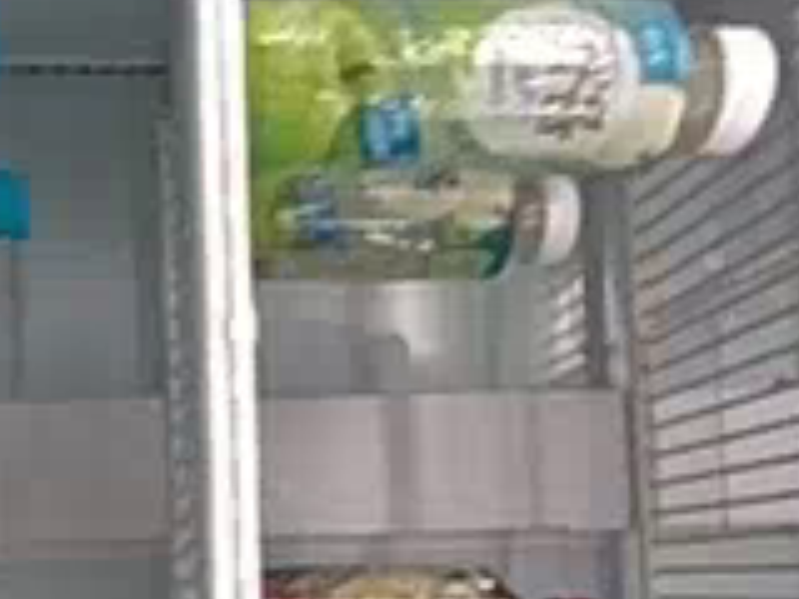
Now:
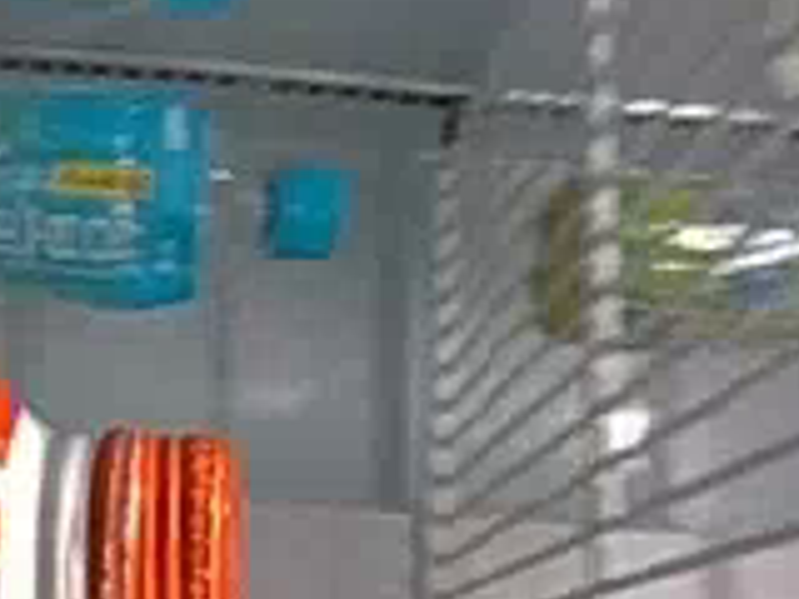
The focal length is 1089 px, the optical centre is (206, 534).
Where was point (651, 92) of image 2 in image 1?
hidden
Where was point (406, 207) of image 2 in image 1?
[149, 152]
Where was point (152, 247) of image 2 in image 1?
out of view
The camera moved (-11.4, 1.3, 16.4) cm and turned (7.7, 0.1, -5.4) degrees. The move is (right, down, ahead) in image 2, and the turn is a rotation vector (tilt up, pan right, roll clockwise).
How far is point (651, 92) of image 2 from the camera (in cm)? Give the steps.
In image 1: hidden, so can't triangulate
Depth ≈ 46.3 cm
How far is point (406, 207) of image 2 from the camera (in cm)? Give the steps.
In image 1: (149, 152)
Lens distortion: small
Corrected for the turn = (149, 152) rotated by (-7.7, -0.1, 5.4) degrees = (177, 306)
Shift in x = 177 - 406 = -229 px
Pixels from centre = 177 - 206 = -29 px
Depth = (focal length · move right - pixels from centre · move ahead) / shift = (1089 · (-11.4) - (-29) · 16.4) / (-229) = (-12414.6 - (-475.6)) / (-229) = -11939 / (-229) = 52.1 cm
